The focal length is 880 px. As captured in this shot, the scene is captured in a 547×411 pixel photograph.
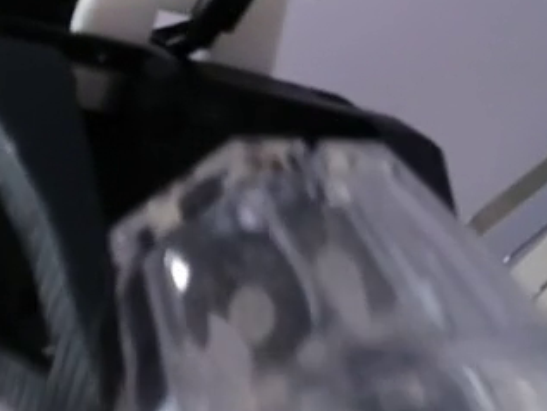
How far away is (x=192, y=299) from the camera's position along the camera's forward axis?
126mm

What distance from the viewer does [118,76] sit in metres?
0.18

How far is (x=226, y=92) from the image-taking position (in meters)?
0.19

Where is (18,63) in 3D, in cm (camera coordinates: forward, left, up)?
(15.9, 4.8, 2.7)

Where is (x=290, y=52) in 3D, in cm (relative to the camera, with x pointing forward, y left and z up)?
(65.3, -1.3, 11.4)

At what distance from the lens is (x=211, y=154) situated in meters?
0.19

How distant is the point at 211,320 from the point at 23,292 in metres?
0.06

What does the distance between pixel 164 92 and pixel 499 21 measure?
53.2cm

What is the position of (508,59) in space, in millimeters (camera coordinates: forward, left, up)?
(672, -182, 112)

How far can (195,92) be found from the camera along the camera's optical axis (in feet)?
0.61

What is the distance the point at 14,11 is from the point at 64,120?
0.337 ft

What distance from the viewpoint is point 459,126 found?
682 mm

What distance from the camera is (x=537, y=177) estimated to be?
69.9 centimetres

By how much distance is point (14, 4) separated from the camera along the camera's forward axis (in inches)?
9.41

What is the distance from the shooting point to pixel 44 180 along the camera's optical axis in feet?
0.46

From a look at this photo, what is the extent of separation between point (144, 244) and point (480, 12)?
57.7 centimetres

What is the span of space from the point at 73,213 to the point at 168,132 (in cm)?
5.3
